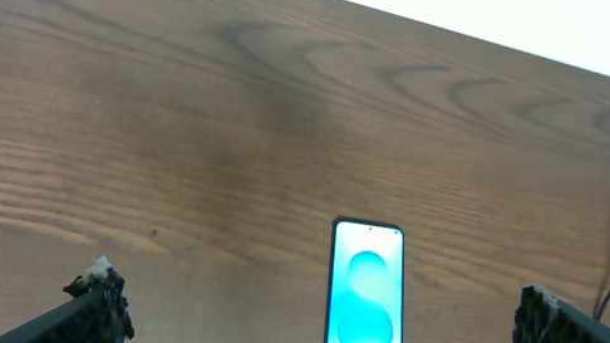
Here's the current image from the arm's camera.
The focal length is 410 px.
Prompt: What's the distance to pixel (601,37) from the camera position?
A: 837 millimetres
B: 540 millimetres
Response: B

Prompt: Distance of pixel (264,92) from the lens?
A: 1413 millimetres
B: 258 millimetres
C: 802 millimetres
D: 455 millimetres
Response: D

Prompt: Any idea how far pixel (345,68) is from pixel (521,283)?
A: 143 millimetres
B: 479 millimetres
C: 214 millimetres
D: 320 millimetres
Response: D

Prompt: How far back from the lens is pixel (326,33)?
A: 505 millimetres
B: 259 millimetres
Response: A

Prompt: I'd like the distance from the camera to pixel (521,283).
A: 224 millimetres
B: 444 millimetres
Response: B

Prompt: Depth reading at pixel (345,68)?
A: 265 millimetres
B: 493 millimetres
Response: B

Prompt: How far away does pixel (303,94) sit from the point where this was shot?
A: 678 millimetres
B: 465 millimetres
Response: B

Prompt: Give me the range from the camera to pixel (394,113).
A: 1060 millimetres
B: 223 millimetres
C: 486 millimetres
Response: C

